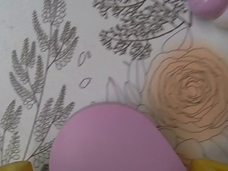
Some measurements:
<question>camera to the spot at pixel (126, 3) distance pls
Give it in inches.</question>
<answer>I'd estimate 4.2 inches.</answer>
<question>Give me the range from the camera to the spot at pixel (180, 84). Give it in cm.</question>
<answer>It's roughly 10.7 centimeters from the lens.</answer>
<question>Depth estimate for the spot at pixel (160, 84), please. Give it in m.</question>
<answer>Estimated at 0.106 meters.</answer>
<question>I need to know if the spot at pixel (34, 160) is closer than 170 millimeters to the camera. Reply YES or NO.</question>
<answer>YES</answer>
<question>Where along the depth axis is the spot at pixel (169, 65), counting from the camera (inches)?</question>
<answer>4.2 inches or so.</answer>
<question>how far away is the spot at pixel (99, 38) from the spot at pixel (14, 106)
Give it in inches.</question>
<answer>Close to 1.8 inches.</answer>
